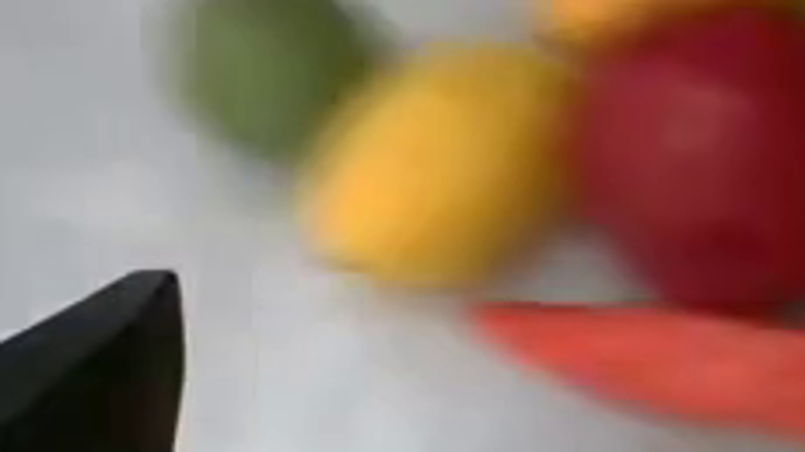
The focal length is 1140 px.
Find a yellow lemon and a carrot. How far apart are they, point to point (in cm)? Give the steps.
Yellow lemon: at (432, 176), depth ~ 24.6 cm
Carrot: at (719, 369), depth ~ 24.2 cm
Offset across the image ~ 7.4 cm
Depth offset = 24.6 - 24.2 = 0.4 cm
Distance = sqrt(offset across the image**2 + depth offset**2) = sqrt(7.4**2 + 0.4**2) = 7.4 cm
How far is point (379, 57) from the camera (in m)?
0.28
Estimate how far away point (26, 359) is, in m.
0.09
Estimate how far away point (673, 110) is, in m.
0.23
